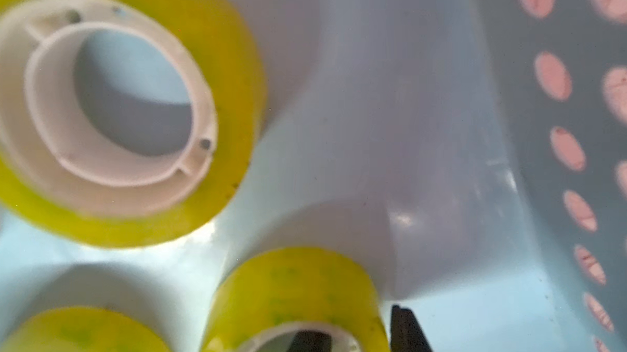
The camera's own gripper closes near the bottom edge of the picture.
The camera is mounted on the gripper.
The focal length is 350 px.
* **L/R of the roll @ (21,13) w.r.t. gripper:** left
